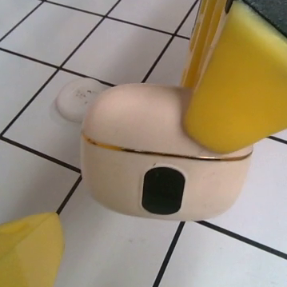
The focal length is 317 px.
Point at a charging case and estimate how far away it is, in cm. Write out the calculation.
Pixel: (164, 161)
Edges: (81, 144), (249, 162)
Size in pixels = √((249 − 81)² + (162 − 144)²) = 169 px
Actual size ≈ 5.1 cm
Depth = focal length × actual size ÷ size in pixels = 317 × 5.1 ÷ 169 = 9.6 cm
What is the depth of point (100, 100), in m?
0.092
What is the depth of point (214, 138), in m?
0.085
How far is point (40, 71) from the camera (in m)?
0.360
